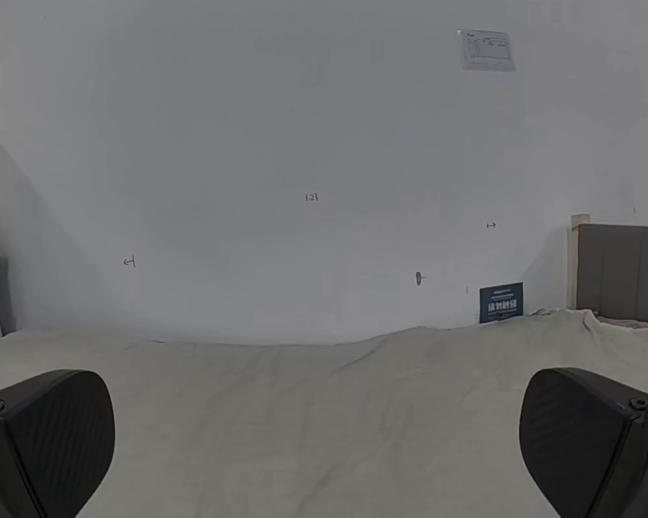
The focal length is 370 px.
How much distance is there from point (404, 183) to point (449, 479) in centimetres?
89.6

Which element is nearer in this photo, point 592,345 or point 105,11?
point 592,345

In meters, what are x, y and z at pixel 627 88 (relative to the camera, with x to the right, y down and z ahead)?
(1.335, -0.665, 1.123)

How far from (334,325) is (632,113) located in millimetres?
1523

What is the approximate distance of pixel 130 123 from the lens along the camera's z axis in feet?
3.643

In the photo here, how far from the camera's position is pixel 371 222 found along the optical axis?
117.6cm

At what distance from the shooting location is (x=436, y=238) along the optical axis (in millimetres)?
1188

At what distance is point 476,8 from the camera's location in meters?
1.076

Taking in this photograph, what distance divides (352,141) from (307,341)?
2.207 feet

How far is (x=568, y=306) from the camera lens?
1214 mm

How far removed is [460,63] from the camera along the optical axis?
1.109 metres

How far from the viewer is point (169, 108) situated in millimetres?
1108

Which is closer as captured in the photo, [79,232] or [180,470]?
[180,470]

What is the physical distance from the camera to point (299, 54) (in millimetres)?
1095

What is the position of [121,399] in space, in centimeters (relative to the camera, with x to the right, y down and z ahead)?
(-44.7, 33.5, 72.6)

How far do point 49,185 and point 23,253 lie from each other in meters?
0.308

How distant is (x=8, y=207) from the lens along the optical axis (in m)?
1.137

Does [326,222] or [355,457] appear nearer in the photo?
[355,457]

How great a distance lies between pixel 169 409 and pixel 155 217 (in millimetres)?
682

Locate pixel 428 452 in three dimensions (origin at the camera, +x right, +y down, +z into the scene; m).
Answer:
(0.172, 0.331, 0.560)

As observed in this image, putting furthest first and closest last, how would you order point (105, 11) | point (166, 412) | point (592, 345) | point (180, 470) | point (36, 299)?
point (36, 299) → point (105, 11) → point (592, 345) → point (166, 412) → point (180, 470)

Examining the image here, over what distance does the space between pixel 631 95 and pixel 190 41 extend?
1.832 metres

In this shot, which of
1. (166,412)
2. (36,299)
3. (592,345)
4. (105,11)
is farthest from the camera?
(36,299)
